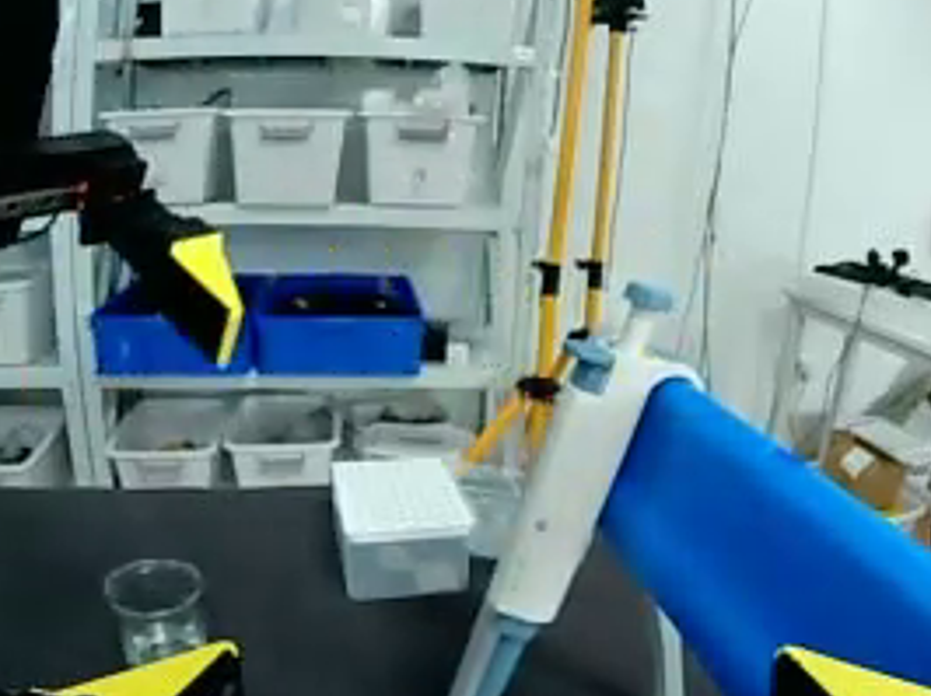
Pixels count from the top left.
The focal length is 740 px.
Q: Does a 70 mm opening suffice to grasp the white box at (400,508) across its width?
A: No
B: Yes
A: A
